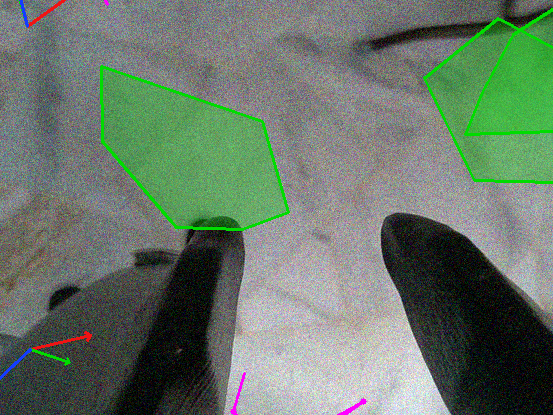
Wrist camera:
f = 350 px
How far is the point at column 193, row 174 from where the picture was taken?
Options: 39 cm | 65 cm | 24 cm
65 cm
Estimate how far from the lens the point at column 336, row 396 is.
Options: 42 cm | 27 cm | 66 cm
66 cm
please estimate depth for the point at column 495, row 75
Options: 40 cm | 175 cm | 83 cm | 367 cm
83 cm
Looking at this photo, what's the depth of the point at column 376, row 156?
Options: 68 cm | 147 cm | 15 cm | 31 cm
68 cm
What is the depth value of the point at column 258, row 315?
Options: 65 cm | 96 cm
65 cm
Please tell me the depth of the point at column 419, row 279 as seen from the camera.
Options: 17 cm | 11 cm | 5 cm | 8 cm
8 cm
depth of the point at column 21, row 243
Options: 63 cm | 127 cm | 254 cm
63 cm
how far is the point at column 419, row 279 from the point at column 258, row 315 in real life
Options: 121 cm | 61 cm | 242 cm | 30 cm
61 cm
